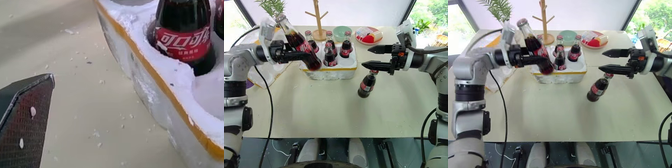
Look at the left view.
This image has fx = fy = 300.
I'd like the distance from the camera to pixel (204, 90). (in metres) 0.260m
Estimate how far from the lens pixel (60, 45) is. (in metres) 0.442m
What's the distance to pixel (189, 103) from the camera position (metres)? 0.222m
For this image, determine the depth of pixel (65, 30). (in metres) 0.465m
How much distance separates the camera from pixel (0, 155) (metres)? 0.064m
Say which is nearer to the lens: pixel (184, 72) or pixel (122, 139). pixel (184, 72)
